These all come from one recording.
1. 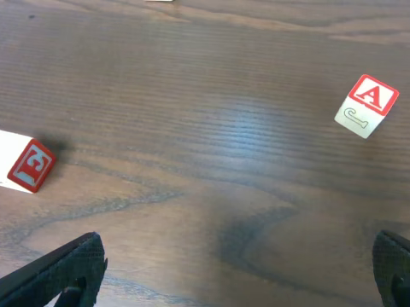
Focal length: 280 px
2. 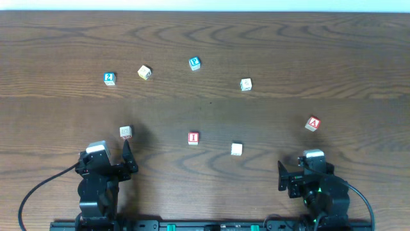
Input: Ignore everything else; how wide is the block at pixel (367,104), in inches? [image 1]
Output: 1.2
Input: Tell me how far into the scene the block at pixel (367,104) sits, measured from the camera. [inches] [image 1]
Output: 7.7
